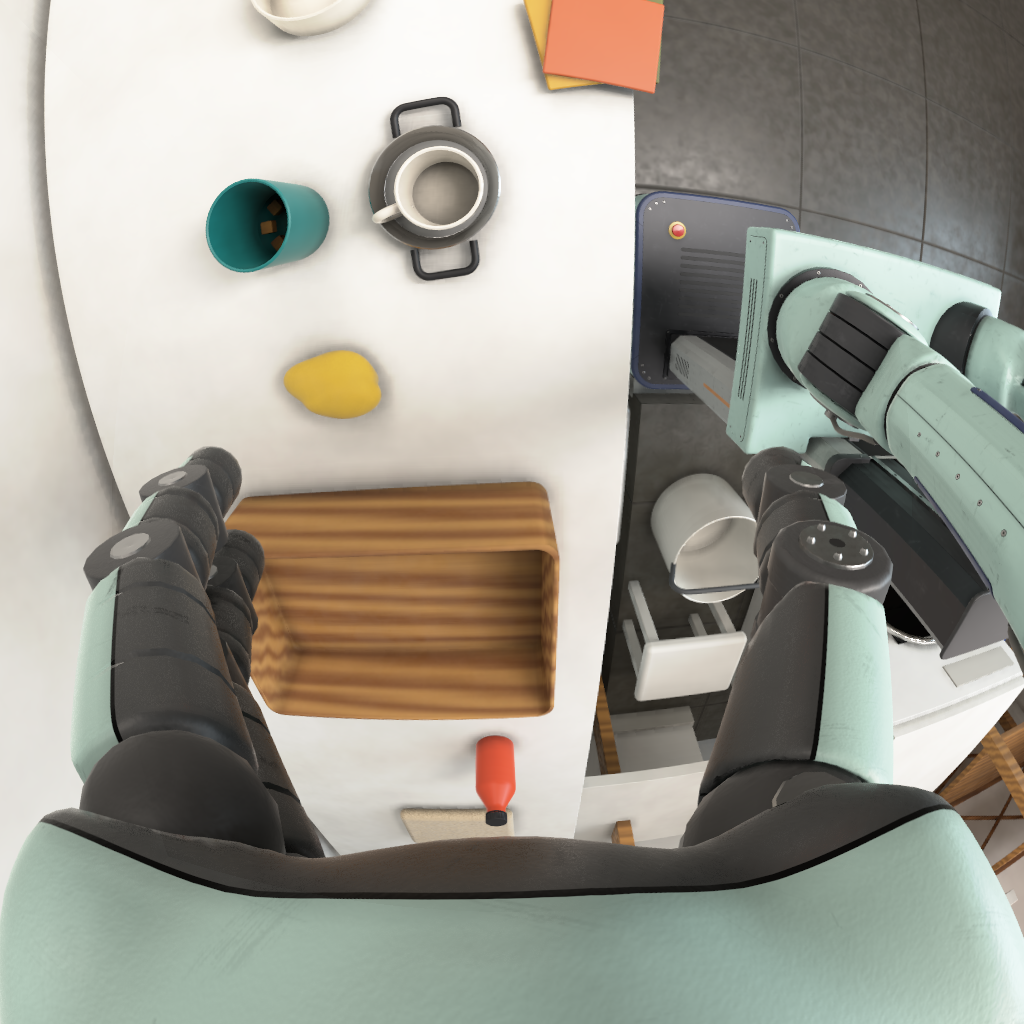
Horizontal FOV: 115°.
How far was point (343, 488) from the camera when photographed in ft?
2.353

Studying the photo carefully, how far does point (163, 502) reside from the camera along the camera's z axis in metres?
0.100

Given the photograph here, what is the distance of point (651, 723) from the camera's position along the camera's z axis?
87.25 inches

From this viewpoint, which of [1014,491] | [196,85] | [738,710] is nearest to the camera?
[738,710]

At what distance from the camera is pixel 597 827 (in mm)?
1527

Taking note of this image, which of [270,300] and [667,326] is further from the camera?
[667,326]

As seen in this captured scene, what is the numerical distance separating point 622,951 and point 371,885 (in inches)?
0.68

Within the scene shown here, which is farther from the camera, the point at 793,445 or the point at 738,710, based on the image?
the point at 793,445

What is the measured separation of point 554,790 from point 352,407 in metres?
1.106

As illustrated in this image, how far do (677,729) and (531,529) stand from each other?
6.655ft

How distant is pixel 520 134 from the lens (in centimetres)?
47.8

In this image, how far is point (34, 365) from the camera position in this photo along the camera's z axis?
1.643 feet

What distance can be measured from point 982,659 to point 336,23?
2.156m

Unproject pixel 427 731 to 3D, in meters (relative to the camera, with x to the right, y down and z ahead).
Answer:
(-0.186, 0.484, 1.041)

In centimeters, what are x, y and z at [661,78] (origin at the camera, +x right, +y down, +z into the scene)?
(44.0, -127.7, 107.1)

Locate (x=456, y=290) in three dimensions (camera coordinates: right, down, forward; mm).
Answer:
(-68, -270, 579)

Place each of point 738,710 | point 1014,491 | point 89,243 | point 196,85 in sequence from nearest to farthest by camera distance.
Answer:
1. point 738,710
2. point 1014,491
3. point 196,85
4. point 89,243

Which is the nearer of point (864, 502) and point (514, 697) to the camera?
point (864, 502)

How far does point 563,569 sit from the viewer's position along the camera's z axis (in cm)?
81.0

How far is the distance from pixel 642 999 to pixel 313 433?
0.724 m

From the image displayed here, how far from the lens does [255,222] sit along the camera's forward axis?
19.76 inches

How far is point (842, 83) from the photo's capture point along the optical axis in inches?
39.58

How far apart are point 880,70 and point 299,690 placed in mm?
2484
